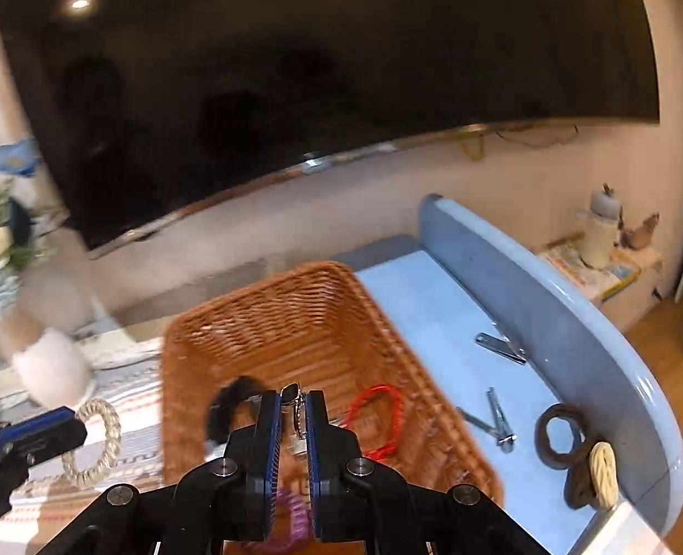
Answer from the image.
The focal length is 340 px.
What depth would a depth sensor at the camera report for the spot at pixel (303, 279)? Reply in plain English.

It's 13.4 inches away.

the spot at pixel (113, 377) or the spot at pixel (141, 144) nearer to camera
Reply in plain English.

The spot at pixel (141, 144) is closer.

Is the spot at pixel (191, 338) nearer to the camera than the spot at pixel (53, 126), or the other way round? Reply in plain English.

The spot at pixel (53, 126), by the look of it.

For this image, determine the depth of the spot at pixel (438, 321). Reply in plain English.

It's about 13.3 inches away.

